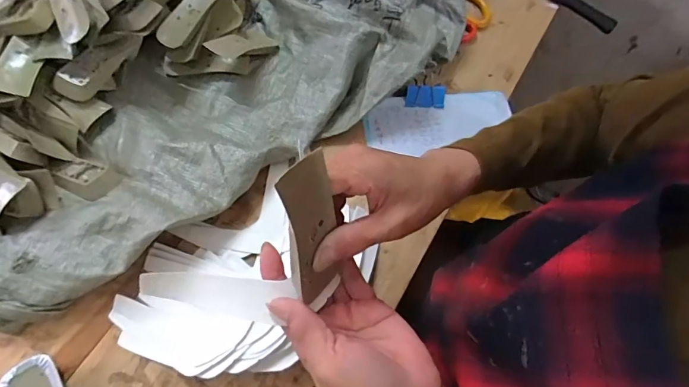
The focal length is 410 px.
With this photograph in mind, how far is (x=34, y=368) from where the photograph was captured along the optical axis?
14.87 inches

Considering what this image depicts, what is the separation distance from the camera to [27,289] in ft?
1.260

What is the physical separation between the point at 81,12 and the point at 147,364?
367 mm

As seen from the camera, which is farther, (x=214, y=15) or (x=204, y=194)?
(x=214, y=15)

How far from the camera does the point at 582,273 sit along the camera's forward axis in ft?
0.719

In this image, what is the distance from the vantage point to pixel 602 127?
0.370 m

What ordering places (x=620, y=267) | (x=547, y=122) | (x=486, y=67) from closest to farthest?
1. (x=620, y=267)
2. (x=547, y=122)
3. (x=486, y=67)

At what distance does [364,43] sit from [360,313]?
13.37 inches

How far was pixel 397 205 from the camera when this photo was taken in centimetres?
27.4

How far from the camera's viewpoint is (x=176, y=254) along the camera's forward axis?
43.4 centimetres

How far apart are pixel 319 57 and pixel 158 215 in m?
0.267

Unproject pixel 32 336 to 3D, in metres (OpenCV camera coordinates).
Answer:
(-0.307, 0.141, 0.400)

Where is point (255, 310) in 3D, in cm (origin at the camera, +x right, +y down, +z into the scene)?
(-6.1, 8.1, 28.2)

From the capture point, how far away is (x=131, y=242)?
40.4 cm

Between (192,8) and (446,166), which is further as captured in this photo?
(192,8)

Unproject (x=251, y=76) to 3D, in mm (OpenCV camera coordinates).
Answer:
(-122, -154, 534)

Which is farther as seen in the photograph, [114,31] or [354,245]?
[114,31]

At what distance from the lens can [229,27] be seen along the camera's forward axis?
1.755 feet

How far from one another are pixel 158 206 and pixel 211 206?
51mm

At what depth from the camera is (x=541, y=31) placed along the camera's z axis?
60.8 cm

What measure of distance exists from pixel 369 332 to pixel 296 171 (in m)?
0.133

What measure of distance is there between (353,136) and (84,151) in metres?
0.318

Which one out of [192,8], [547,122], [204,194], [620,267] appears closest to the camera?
[620,267]
